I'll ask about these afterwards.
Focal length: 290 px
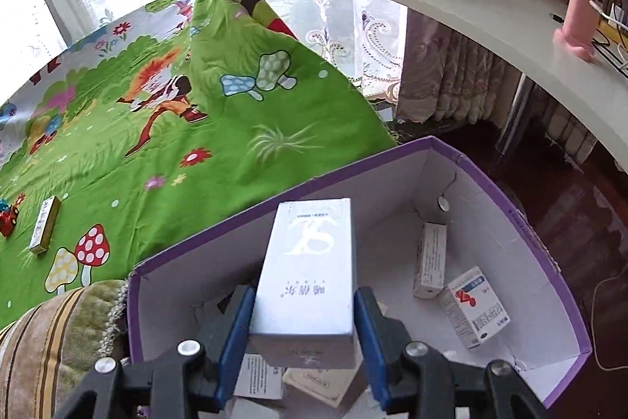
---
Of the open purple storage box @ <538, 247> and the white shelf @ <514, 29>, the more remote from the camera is the white shelf.
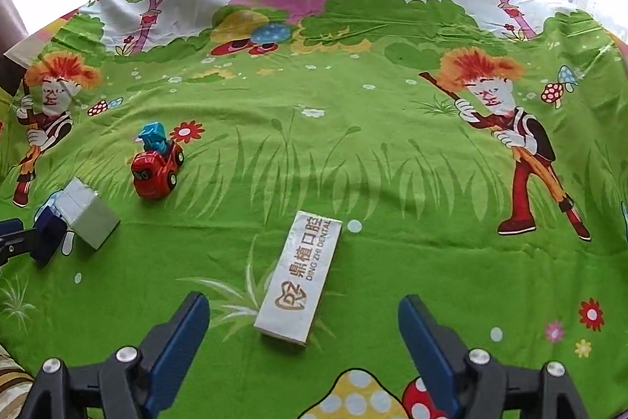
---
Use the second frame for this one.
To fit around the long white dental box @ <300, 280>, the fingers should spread 3.0cm.
